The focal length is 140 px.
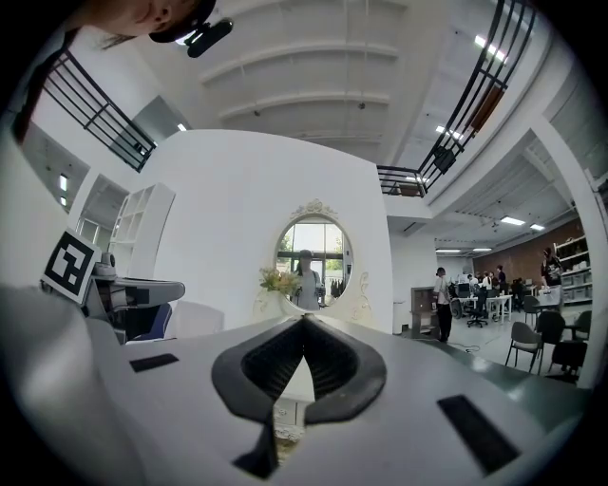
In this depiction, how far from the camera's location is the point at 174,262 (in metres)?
0.93

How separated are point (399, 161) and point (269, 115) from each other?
4507 mm

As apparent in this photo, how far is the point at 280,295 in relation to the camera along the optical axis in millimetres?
707

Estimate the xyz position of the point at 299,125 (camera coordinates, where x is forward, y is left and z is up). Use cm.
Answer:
(389.0, 20.6, 388.9)

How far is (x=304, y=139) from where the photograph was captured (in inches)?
170.67

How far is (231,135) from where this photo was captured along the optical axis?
4.253 ft

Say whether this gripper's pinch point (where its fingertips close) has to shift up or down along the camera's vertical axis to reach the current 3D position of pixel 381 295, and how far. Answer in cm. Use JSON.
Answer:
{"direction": "down", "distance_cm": 22.3}

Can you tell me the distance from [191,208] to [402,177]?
380.2cm

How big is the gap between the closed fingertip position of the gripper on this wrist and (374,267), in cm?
76.1

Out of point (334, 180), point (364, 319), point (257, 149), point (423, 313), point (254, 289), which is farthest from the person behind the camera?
point (423, 313)

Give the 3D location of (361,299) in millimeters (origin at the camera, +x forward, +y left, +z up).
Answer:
(706, -292, -287)

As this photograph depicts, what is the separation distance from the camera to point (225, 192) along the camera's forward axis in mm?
1021

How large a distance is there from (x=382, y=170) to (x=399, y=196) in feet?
2.94

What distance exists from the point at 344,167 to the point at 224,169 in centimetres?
103.1

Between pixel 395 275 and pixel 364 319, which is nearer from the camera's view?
pixel 364 319

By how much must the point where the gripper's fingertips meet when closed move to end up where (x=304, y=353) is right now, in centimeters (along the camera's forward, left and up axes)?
(-0.3, -0.6, -3.7)

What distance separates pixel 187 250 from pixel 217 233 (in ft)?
1.04

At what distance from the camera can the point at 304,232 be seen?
0.85 m

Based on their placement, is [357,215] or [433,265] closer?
[357,215]

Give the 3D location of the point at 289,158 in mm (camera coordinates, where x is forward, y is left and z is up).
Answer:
(1039, 133, 685)

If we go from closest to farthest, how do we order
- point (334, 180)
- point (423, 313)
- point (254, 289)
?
point (254, 289)
point (334, 180)
point (423, 313)

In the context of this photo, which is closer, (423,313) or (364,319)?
(364,319)

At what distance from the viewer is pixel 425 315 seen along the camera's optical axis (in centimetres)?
277.4

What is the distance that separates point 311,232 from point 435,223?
3.17m

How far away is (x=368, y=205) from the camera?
869mm

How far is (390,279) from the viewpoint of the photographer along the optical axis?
0.74m

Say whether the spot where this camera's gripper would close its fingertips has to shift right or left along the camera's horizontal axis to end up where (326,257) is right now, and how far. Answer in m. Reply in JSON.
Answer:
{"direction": "right", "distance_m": 0.122}
